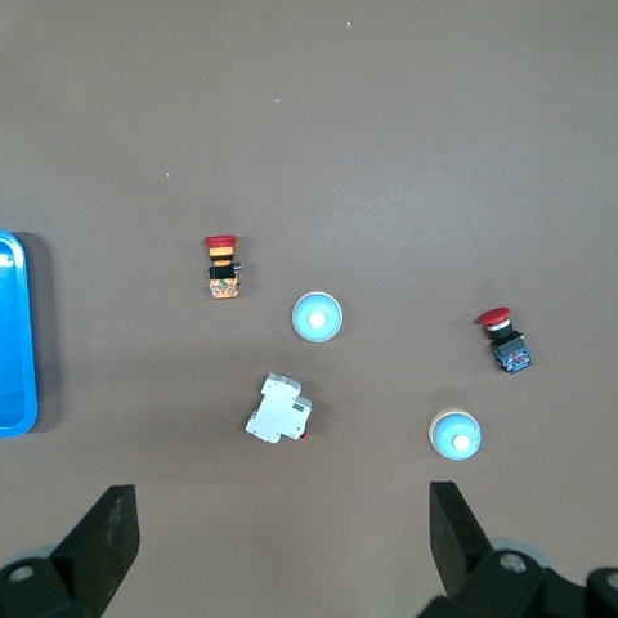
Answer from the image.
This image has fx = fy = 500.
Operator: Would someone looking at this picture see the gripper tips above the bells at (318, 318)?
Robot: no
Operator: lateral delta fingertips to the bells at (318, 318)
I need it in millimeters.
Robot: right 19 millimetres
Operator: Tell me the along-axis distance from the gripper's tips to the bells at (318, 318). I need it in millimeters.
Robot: around 443 millimetres
